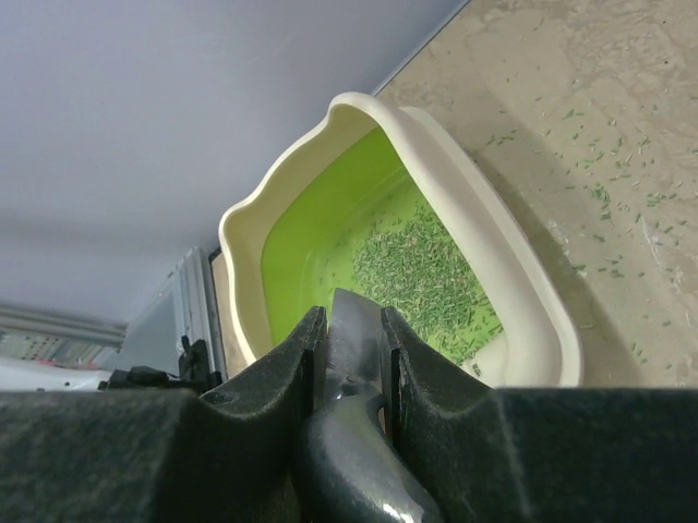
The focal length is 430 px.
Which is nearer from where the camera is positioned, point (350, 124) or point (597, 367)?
point (597, 367)

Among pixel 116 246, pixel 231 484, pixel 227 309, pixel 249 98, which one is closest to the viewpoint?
pixel 231 484

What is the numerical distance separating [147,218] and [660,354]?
2.387ft

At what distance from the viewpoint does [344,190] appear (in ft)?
1.734

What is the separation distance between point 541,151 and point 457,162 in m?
0.107

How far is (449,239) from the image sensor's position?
0.459m

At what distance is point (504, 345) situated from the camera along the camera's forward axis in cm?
29.7

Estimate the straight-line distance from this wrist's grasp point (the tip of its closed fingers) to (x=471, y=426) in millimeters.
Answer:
117

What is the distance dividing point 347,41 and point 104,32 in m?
0.305

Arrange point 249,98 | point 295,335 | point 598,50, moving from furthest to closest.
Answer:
point 249,98
point 598,50
point 295,335

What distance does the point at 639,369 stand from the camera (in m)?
0.319

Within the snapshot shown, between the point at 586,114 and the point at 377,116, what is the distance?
204 millimetres

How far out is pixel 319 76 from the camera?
2.052ft

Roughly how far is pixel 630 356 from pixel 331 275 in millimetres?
343

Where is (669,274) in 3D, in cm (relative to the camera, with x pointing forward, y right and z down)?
(32.5, 24.0, 0.5)

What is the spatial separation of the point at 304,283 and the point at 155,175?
12.39 inches

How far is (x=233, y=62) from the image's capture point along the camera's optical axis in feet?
1.882

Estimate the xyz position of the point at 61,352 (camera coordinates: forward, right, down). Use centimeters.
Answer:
(88.3, -61.5, 17.8)

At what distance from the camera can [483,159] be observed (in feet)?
1.524

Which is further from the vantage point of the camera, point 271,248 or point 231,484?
point 271,248

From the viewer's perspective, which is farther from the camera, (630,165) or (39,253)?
(39,253)

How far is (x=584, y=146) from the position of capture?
39.7cm

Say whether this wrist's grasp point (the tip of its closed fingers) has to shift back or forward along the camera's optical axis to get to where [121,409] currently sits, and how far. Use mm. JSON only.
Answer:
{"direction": "back", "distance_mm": 116}

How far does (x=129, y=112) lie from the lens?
1.905 ft

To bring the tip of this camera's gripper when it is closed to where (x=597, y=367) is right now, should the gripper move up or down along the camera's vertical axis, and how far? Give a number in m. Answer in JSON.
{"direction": "down", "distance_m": 0.064}

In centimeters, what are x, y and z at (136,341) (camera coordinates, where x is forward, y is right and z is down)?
(87.6, -45.2, 15.3)

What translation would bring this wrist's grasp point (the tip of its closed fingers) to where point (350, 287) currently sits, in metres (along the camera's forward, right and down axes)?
(0.381, -0.006, 0.009)
